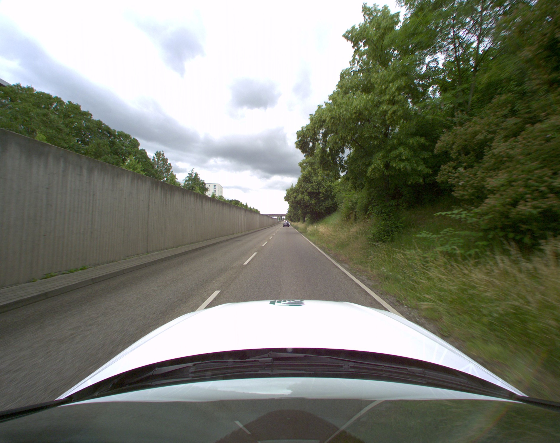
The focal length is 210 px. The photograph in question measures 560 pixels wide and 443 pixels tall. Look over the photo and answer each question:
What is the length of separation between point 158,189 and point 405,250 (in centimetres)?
1039

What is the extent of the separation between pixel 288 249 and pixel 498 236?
843 centimetres

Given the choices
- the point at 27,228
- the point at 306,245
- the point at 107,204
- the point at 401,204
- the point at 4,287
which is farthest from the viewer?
the point at 306,245

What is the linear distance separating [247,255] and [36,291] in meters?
6.44

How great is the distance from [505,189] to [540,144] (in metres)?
0.92

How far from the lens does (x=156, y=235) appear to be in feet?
31.6

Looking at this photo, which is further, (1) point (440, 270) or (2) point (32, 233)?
(2) point (32, 233)

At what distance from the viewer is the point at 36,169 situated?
16.2ft

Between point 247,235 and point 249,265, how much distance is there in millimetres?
17982

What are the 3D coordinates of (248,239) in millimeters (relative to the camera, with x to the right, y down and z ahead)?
(-3119, 1700, 18413)

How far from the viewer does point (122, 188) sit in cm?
763

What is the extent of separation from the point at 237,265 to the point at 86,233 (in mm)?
4566

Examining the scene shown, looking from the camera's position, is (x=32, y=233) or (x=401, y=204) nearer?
(x=32, y=233)

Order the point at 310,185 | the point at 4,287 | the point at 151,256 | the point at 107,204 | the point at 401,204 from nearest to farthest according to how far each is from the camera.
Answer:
the point at 4,287 → the point at 107,204 → the point at 151,256 → the point at 401,204 → the point at 310,185

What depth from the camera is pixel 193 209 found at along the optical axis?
1342 cm

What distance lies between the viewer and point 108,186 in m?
6.99

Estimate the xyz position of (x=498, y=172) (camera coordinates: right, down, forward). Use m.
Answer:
(3.93, -0.86, 3.84)

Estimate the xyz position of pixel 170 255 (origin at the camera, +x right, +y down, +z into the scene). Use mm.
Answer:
(-4961, 1519, 9128)

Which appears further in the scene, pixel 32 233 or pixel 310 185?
pixel 310 185

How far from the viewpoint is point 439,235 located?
18.9 ft

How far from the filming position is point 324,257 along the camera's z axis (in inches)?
353

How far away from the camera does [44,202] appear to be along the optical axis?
511 centimetres

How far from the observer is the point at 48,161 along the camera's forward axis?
5.22 m
